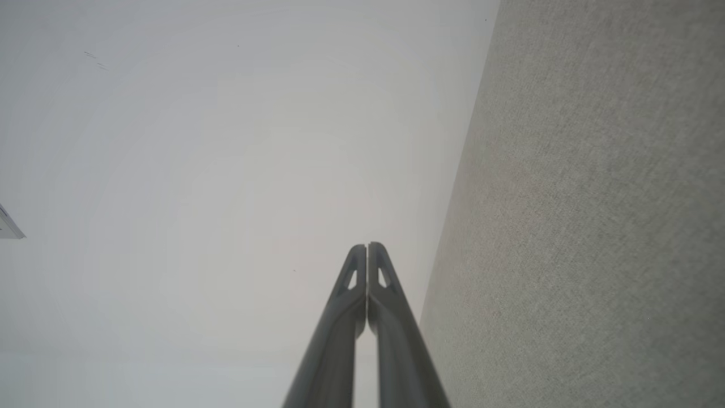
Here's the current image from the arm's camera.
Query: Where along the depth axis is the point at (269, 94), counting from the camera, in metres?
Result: 0.464
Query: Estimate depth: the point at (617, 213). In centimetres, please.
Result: 14.2
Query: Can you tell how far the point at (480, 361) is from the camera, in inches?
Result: 11.4
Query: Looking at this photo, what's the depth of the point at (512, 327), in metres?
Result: 0.233
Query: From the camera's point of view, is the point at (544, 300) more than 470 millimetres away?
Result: no
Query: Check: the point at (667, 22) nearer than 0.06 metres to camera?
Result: no
